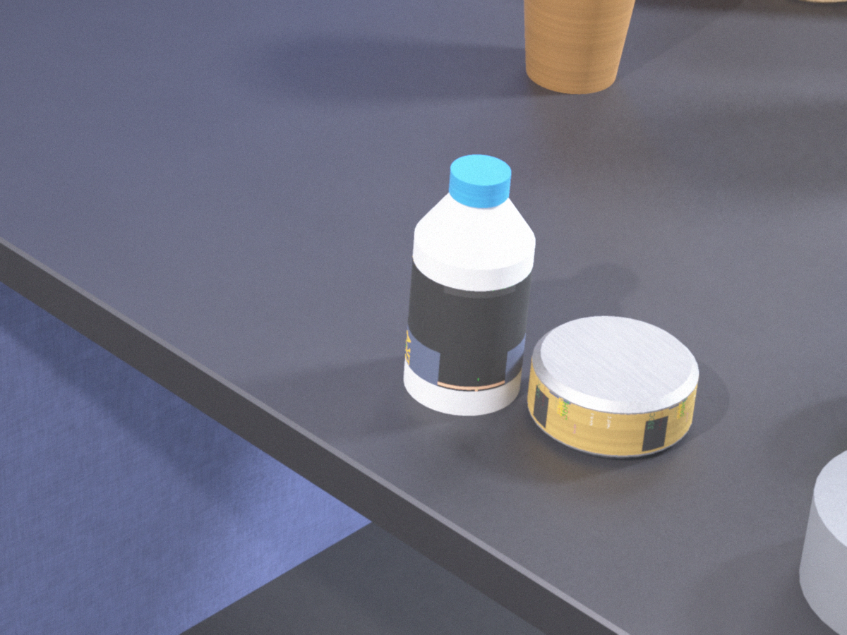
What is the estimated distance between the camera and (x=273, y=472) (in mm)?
2234

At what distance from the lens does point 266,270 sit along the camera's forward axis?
57.57 inches

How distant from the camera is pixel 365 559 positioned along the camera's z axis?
2333 mm

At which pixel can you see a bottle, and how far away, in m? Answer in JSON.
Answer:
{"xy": [469, 294], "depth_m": 1.319}

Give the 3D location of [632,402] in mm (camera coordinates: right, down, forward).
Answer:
(103, 42, 1319)

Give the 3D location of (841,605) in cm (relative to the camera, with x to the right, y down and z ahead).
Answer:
(19.3, 13.3, 122.6)

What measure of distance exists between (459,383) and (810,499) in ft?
0.61

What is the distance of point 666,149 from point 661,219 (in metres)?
0.08

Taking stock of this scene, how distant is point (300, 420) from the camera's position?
4.418 ft

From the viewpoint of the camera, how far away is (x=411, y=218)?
4.982 ft

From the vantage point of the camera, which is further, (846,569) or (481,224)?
(481,224)

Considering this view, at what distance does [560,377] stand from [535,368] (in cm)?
1.7

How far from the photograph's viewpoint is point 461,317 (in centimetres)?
132.7

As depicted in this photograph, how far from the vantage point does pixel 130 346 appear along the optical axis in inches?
55.89

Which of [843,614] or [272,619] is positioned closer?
[843,614]

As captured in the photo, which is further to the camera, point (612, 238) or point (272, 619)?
point (272, 619)

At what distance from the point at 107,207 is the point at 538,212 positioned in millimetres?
246

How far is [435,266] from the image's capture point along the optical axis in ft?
4.33
